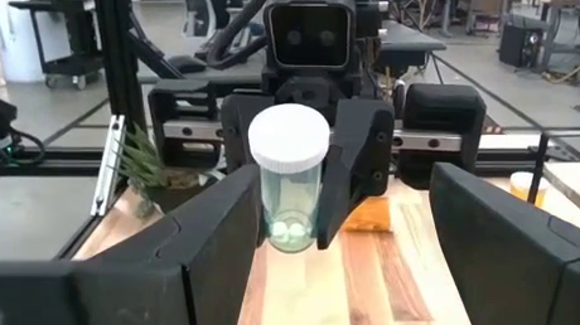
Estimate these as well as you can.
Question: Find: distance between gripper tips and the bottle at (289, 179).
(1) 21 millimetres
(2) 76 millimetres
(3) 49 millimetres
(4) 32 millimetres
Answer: 4

